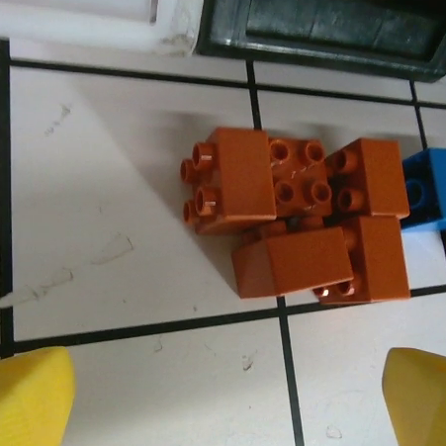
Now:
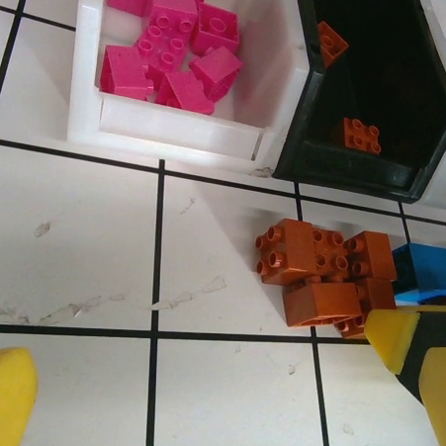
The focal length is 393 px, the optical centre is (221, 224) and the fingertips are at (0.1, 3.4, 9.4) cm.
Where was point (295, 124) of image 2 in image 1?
out of view
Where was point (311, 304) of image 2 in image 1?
[270, 272]
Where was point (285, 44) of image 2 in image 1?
out of view
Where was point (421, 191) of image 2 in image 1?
out of view
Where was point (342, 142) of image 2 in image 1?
out of view
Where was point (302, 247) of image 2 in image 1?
[249, 177]
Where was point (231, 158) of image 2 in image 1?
[116, 22]
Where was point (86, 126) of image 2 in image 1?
out of view
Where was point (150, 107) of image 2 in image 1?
out of view
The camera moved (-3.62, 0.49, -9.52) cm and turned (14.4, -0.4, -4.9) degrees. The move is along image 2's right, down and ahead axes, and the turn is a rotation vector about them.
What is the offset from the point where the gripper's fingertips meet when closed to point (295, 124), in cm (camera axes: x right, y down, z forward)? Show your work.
In image 1: out of view, so can't triangulate
Estimated depth ≈ 22.9 cm
Right of the camera = (x - centre x) · depth / focal length = (295 - 221) · 22.9 / 393 = 4.3 cm
Down from the camera = (y - centre y) · depth / focal length = (124 - 224) · 22.9 / 393 = -5.8 cm
From the fingertips = (right, down, depth) - fingertips = (4.3, -5.8, 22.9) - (0.1, 3.4, 9.4) = (4.2, -9.2, 13.5) cm
Between the fingers? no
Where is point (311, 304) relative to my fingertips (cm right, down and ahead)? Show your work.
In image 1: (270, 272)
Lens distortion: small
Without the rotation = (270, 272) rotated by (-14.4, 0.4, 4.9) degrees = (267, 382)
Shift in y = 382 - 304 = 78 px
Pixels from centre = 382 - 224 = 158 px
Depth = (focal length · move down - pixels from centre · move ahead) / shift = (393 · 0.49 - 158 · (-9.52)) / 78 = (192.57 - (-1504.16)) / 78 = 1696.73 / 78 = 21.8 cm
Right of the camera = (x - centre x) · depth / focal length = (311 - 221) · 21.8 / 393 = 5.0 cm
Down from the camera = (y - centre y) · depth / focal length = (304 - 224) · 21.8 / 393 = 4.4 cm
From the fingertips = (right, down, depth) - fingertips = (5.0, 4.4, 21.8) - (0.1, 3.4, 9.4) = (4.9, 1.0, 12.4) cm
Between the fingers? no
